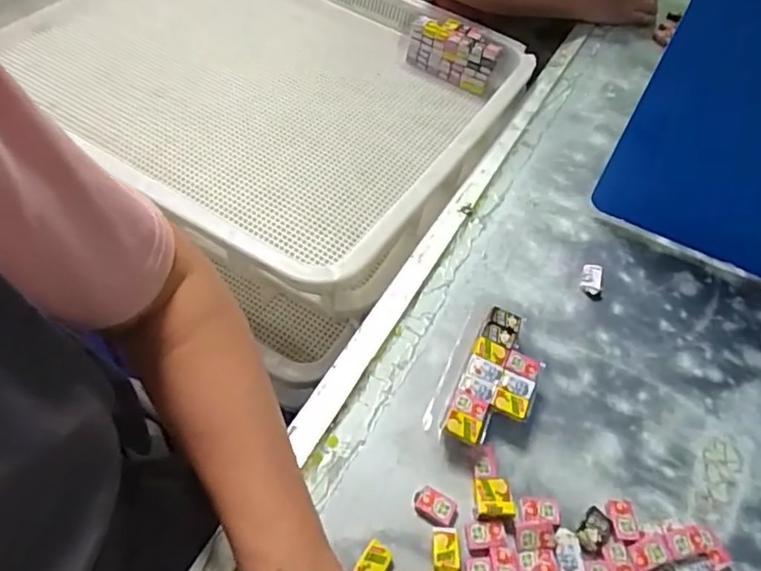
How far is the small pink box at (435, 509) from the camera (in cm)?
40.4
